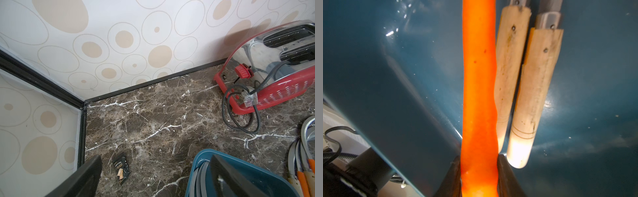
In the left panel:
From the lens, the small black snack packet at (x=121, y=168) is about 37 centimeters away.
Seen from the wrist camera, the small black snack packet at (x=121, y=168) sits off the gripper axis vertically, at 28 centimeters down.
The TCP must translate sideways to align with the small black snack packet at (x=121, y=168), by 11 centimeters left.
